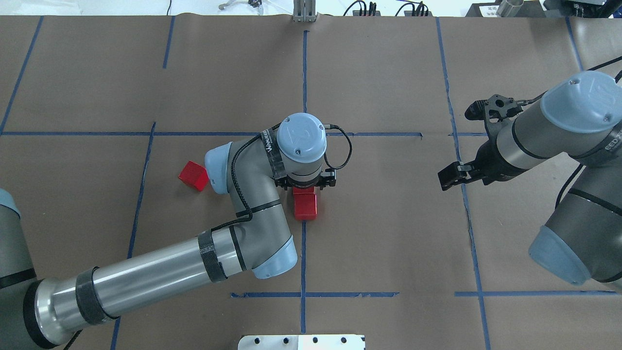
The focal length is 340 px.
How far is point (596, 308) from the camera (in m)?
0.76
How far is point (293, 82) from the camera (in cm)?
95.1
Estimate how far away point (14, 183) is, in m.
0.84
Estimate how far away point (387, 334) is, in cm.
73.2
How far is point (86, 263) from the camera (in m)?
0.77
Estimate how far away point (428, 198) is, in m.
0.84
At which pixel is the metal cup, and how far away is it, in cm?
(507, 8), 107.7 cm
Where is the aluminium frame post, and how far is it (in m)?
(304, 10), 0.993 m
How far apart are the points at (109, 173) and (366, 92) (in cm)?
70.3
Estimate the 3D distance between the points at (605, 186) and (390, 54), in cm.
68.9
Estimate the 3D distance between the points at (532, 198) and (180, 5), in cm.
125.1
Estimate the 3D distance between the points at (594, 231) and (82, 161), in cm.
103.5
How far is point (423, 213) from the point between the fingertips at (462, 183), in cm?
15.4
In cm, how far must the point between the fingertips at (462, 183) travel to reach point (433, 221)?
15.7
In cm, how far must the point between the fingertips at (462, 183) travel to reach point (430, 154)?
20.0
